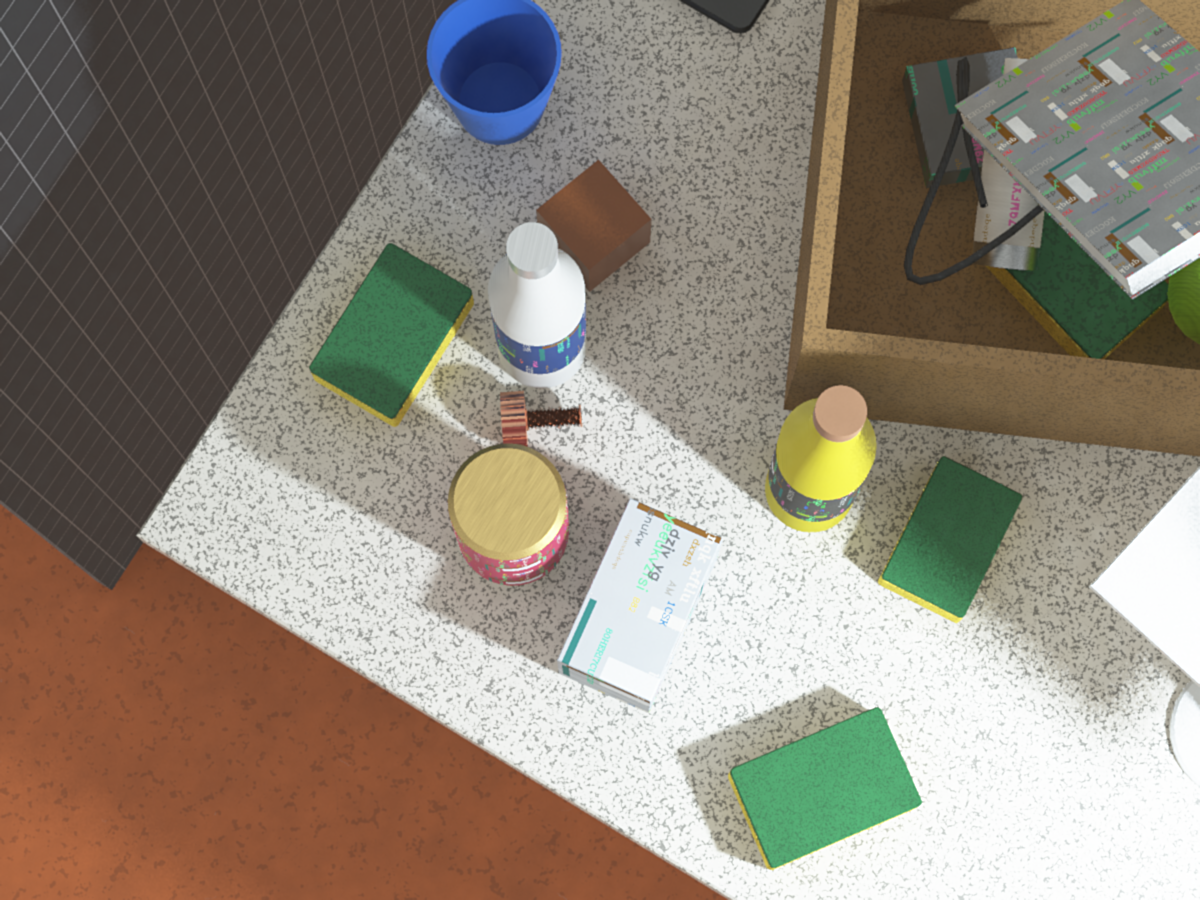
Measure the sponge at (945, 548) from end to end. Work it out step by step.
True span ≈ 9.5 cm
Endpoints: (918, 604), (982, 475)
Apparent span = √((982 - 918)² + (604 - 475)²) = 144 px
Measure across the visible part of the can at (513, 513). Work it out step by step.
True span ≈ 7.3 cm
Endpoints: (450, 519), (567, 509)
Apparent span = √((567 - 450)² + (519 - 509)²) = 117 px
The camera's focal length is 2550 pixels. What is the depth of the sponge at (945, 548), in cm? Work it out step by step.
Depth = focal length · true span / apparent span = 2550 · 9.5 / 144 = 168.2 cm
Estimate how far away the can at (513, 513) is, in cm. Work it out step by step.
Depth = focal length · true span / apparent span = 2550 · 7.3 / 117 = 159.1 cm
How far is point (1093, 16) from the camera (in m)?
1.725
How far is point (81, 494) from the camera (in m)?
2.350
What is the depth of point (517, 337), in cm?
158.7
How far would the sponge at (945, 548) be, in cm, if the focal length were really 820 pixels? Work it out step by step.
Depth = focal length · true span / apparent span = 820 · 9.5 / 144 = 54.1 cm
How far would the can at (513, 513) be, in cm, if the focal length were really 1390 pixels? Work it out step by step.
Depth = focal length · true span / apparent span = 1390 · 7.3 / 117 = 86.7 cm
